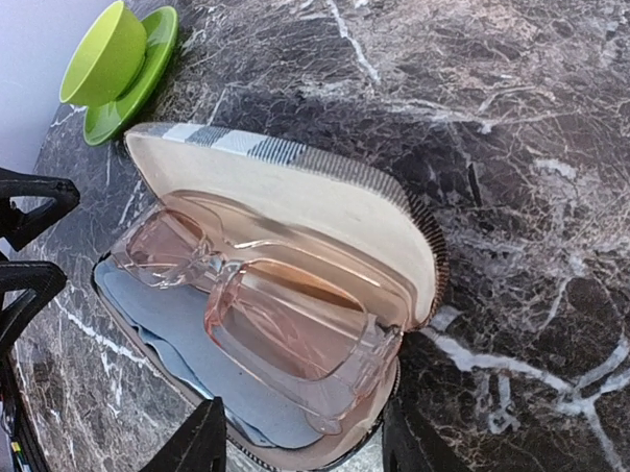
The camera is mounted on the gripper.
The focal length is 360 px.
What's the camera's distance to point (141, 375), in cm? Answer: roughly 19.4 centimetres
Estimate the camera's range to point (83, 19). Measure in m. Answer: roughly 0.484 metres
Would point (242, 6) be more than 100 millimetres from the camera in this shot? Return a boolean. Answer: true
